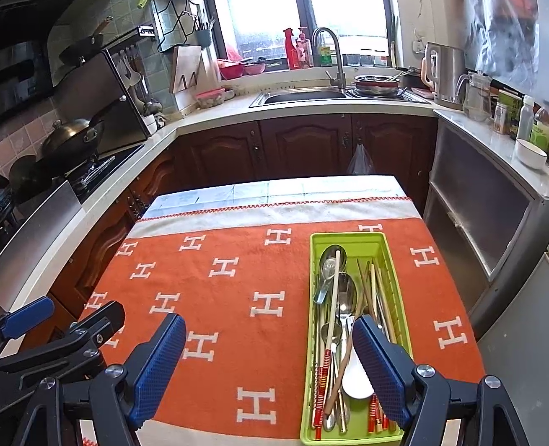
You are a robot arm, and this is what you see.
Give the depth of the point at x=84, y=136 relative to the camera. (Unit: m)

The z-distance from the camera to the point at x=84, y=136 is 0.620 meters.

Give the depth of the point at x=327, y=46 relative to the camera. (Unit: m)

The z-distance from the camera to the point at x=327, y=46 is 1.205 meters.

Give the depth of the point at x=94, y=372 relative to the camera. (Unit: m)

The z-distance from the camera to the point at x=94, y=372 is 0.076 meters.

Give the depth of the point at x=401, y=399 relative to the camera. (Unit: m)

The z-distance from the camera to the point at x=401, y=399 is 0.062 meters.

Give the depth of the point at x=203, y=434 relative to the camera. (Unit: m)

The z-distance from the camera to the point at x=203, y=434 is 0.212 meters.

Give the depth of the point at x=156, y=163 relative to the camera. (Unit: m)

The z-distance from the camera to the point at x=156, y=163 is 0.860 meters.

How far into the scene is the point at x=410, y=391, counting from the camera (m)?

The depth at the point at x=410, y=391 is 0.063 meters.

